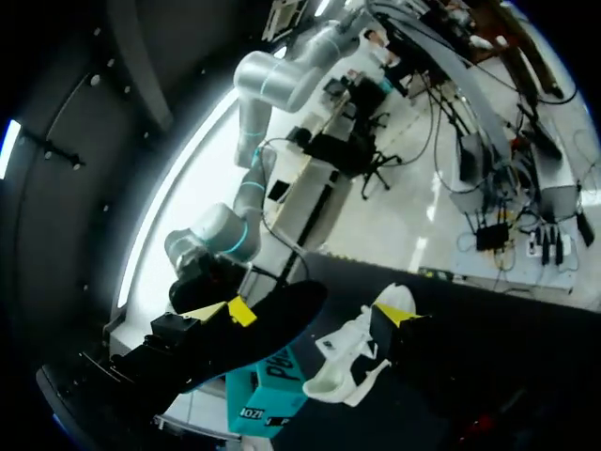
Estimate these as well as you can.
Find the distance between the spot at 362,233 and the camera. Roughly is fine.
2.0 m
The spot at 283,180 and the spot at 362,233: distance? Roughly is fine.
1.8 m
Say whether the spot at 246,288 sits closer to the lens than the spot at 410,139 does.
No
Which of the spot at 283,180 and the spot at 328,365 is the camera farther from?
The spot at 283,180
